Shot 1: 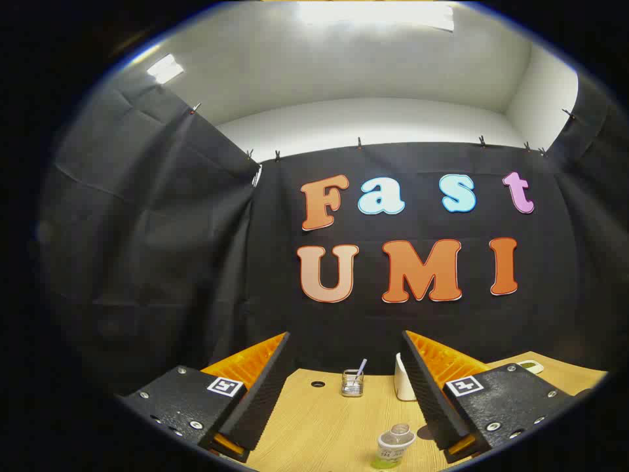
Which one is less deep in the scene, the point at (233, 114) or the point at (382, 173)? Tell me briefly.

The point at (382, 173), by the look of it.

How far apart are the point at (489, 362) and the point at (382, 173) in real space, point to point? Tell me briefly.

It's about 123.2 centimeters.

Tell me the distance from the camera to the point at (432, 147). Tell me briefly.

I'd estimate 104.8 centimeters.

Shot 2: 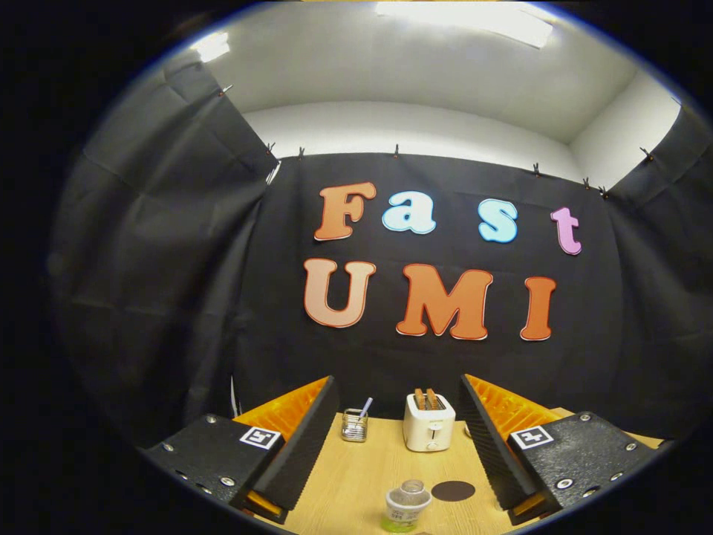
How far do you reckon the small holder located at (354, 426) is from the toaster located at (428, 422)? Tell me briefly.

About 22.3 centimeters, straight-line.

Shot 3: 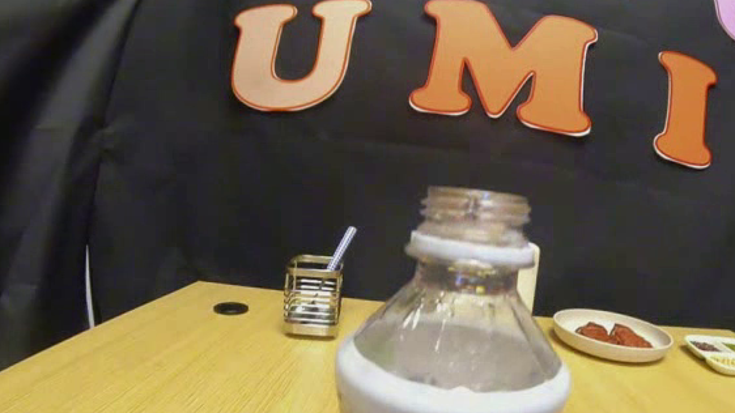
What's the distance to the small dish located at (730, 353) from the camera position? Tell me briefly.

About 46.9 centimeters from the camera.

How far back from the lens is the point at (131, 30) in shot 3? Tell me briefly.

About 83.1 centimeters.

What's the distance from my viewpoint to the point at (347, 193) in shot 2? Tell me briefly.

Roughly 110.2 centimeters from the viewpoint.

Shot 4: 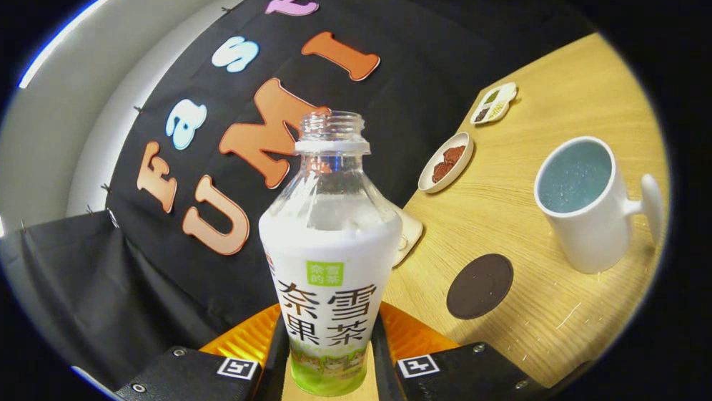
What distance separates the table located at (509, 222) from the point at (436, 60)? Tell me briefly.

Around 78.8 centimeters, point to point.

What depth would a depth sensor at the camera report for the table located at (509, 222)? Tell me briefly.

It's 29.1 centimeters away.

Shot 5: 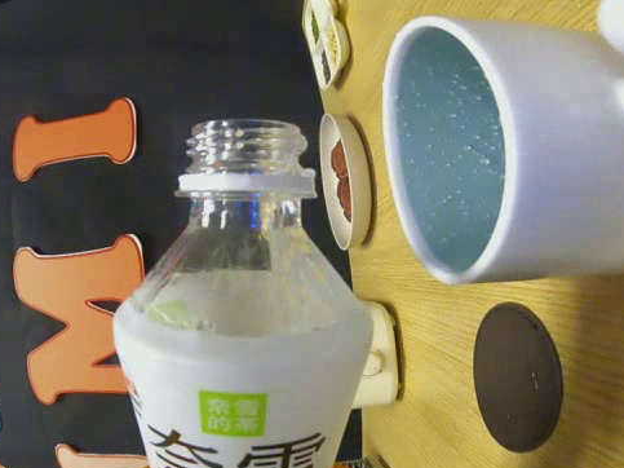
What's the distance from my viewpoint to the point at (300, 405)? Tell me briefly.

Roughly 7.7 centimeters from the viewpoint.

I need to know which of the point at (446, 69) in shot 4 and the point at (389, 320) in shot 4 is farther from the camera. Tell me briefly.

The point at (446, 69) in shot 4 is deeper.

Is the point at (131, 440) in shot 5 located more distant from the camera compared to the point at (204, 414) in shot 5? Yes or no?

yes

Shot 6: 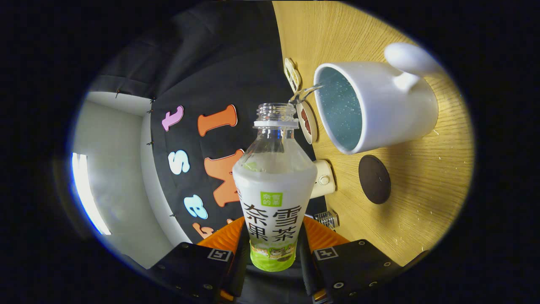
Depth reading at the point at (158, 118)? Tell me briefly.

I'd estimate 94.3 centimeters.

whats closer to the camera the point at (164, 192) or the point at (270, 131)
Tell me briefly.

That's the point at (270, 131).

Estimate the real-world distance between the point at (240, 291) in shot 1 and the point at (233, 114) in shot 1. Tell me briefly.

About 302.0 centimeters.

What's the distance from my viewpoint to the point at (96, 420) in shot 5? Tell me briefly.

68.3 centimeters.

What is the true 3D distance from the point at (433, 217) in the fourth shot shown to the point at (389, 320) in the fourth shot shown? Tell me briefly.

Best guess: 40.6 centimeters.

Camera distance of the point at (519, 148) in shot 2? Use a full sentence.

The camera is 182.5 centimeters from the point at (519, 148) in shot 2.

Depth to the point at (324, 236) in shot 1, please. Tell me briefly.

I'd estimate 100.9 centimeters.

